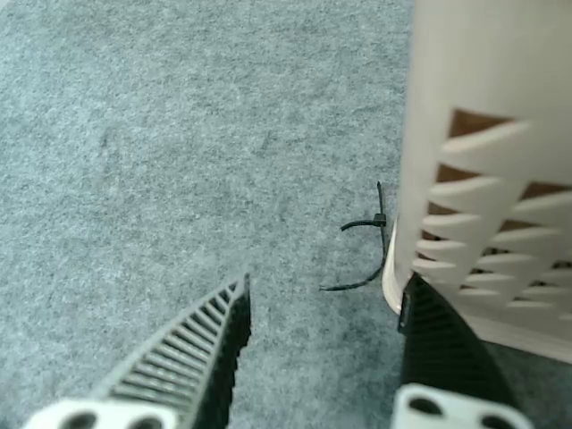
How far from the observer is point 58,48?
1.011 feet

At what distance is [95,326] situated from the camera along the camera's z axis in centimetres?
20.0

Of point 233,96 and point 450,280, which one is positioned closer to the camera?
point 450,280

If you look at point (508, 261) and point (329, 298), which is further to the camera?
point (329, 298)

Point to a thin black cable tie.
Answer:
(380, 220)

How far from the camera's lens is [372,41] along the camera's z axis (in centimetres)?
25.8

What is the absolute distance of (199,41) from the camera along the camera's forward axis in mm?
285

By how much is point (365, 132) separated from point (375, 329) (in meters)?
0.108

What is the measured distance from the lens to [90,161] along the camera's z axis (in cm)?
25.1

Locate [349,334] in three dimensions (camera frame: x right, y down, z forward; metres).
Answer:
(0.029, 0.053, 0.178)

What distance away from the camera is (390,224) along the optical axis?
19.8 cm

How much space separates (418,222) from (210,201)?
0.456ft

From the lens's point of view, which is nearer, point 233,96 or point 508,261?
point 508,261

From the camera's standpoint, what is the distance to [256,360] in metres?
0.179

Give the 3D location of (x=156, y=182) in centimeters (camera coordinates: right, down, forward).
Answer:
(-7.4, -1.8, 23.5)

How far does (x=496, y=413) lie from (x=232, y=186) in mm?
175

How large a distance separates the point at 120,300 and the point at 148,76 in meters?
0.156

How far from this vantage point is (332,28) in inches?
10.60
